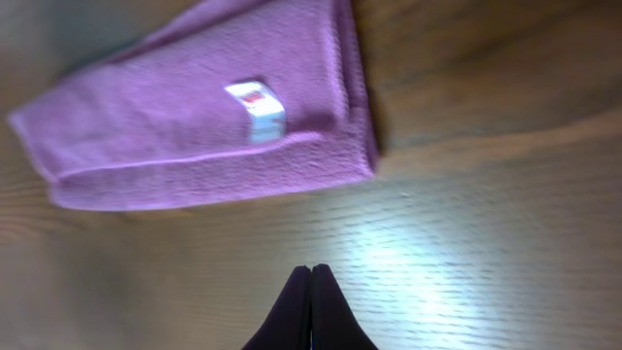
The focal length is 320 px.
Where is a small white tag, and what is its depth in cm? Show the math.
Location: (251, 92)
Edge pixels: (247, 82), (273, 139)
Size in pixels = sqrt((273 - 247)^2 + (139 - 82)^2) = 63 px
Physical size ≈ 3.2 cm
Depth = focal length * physical size / size in pixels = 320 * 3.2 / 63 = 16.3 cm
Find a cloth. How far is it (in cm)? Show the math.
Location: (132, 134)
Edge pixels: (177, 19), (201, 203)
Size in pixels = sqrt((201 - 177)^2 + (203 - 19)^2) = 186 px
Physical size ≈ 11.7 cm
Depth = focal length * physical size / size in pixels = 320 * 11.7 / 186 = 20.1 cm
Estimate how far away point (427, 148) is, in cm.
14.8
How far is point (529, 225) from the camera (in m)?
0.137
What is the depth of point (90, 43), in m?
0.243
